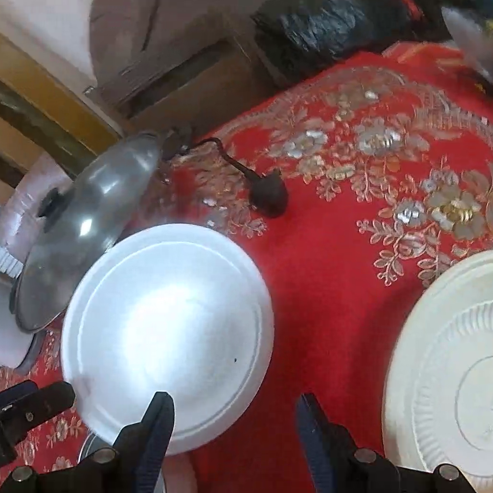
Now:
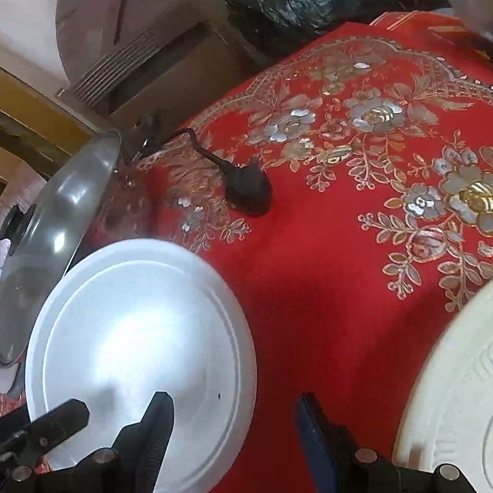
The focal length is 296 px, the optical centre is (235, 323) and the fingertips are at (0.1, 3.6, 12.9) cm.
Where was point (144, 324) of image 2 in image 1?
[176, 298]
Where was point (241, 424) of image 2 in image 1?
[255, 379]
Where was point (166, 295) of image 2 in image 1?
[199, 274]
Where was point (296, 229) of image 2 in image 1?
[305, 229]
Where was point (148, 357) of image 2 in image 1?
[175, 327]
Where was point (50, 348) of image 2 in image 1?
[87, 314]
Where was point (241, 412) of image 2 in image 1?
[256, 371]
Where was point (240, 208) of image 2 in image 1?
[259, 210]
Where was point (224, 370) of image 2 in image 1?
[241, 339]
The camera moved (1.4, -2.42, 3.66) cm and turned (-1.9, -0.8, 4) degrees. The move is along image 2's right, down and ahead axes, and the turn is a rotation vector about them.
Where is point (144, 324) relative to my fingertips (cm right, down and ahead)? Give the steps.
Match in image 1: (176, 298)
Lens distortion: small
With the camera's turn undone = (176, 298) rotated by (1.9, 0.8, -4) degrees = (178, 292)
Disparity in x = 178 − 144 = 34 px
Pixels from centre = 178 − 235 = -57 px
Depth = (focal length × move right − pixels from centre × move ahead) / disparity = (296 × 1.4 − (-57) × 3.66) / 34 = (414.4 − (-208.62)) / 34 = 623.02 / 34 = 18.3 cm
Right of the camera ≈ -5.8 cm
Down from the camera ≈ 0.1 cm
From the fingertips = (right, down, depth) − fingertips = (-5.8, 0.1, 18.3) − (0.1, 3.6, 12.9) = (-5.9, -3.5, 5.4) cm
If I closed now, would that point be between the fingertips? no
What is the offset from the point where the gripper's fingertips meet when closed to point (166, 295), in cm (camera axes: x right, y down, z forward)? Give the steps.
Match in image 1: (199, 274)
Lens distortion: small
With the camera's turn undone = (199, 274) rotated by (1.9, 0.8, -4) degrees = (199, 266)
Disparity in x = 199 − 166 = 33 px
Pixels from centre = 199 − 235 = -36 px
Depth = (focal length × move right − pixels from centre × move ahead) / disparity = (296 × 1.4 − (-36) × 3.66) / 33 = (414.4 − (-131.76)) / 33 = 546.16 / 33 = 16.6 cm
Right of the camera = (x − centre x) × depth / focal length = (166 − 235) × 16.6 / 296 = -3.9 cm
Down from the camera = (y − centre y) × depth / focal length = (295 − 323) × 16.6 / 296 = -1.6 cm
From the fingertips = (right, down, depth) − fingertips = (-3.9, -1.6, 16.6) − (0.1, 3.6, 12.9) = (-4.0, -5.2, 3.7) cm
If I closed now, would that point be between the fingertips? no
